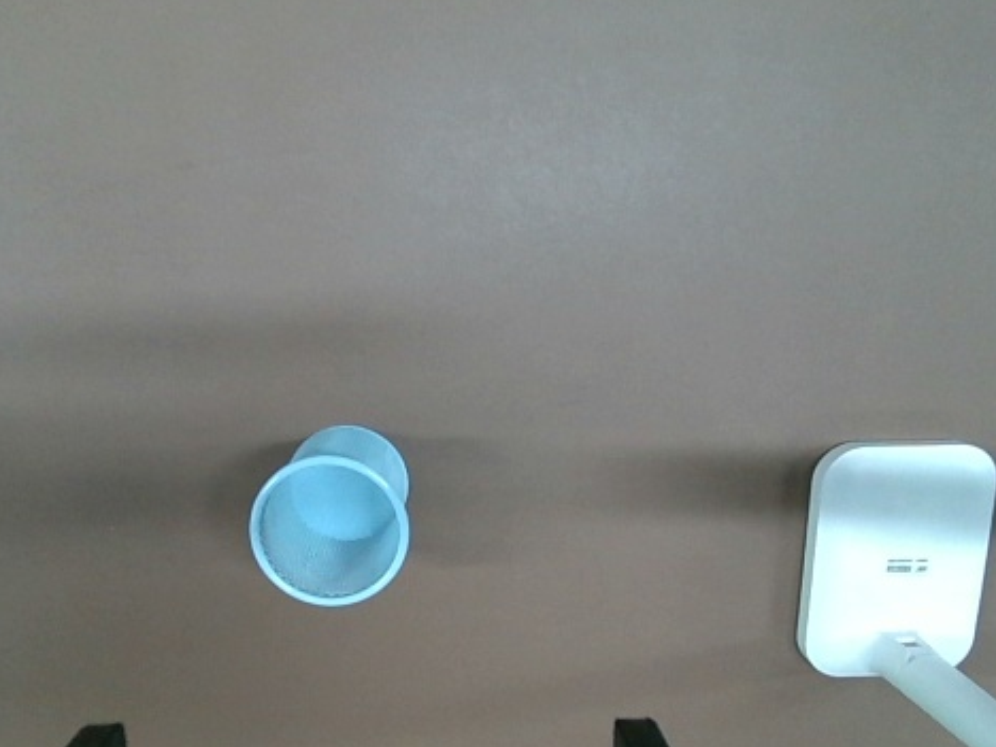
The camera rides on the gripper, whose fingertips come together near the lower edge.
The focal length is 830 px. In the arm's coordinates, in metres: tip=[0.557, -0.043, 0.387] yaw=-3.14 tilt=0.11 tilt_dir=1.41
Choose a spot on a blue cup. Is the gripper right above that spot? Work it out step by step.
Blue cup: at (328, 520)
Spot straight below the gripper: (414, 393)
Gap right in the picture ≈ -0.057 m
Gap up in the picture ≈ -0.084 m
Picture right, in the arm's axes = (cos(yaw), sin(yaw)) = (cos(-3.14), sin(-3.14)) = (-1.000, -0.002)
Picture up, in the arm's axes = (-sin(yaw), cos(yaw)) = (0.002, -1.000)
Move = gap right × picture right + gap up × picture up = -0.057 × (-1.000, -0.002) + (-0.084) × (0.002, -1.000) = (0.057, 0.084) m
Target = tip + move = (0.557, -0.043) + (0.057, 0.084) = (0.614, 0.041) m
Distance to move = √(0.057² + 0.084²) = 0.102 m
Lined up (within 0.02 m)? 0.102 ≥ 0.02, so no
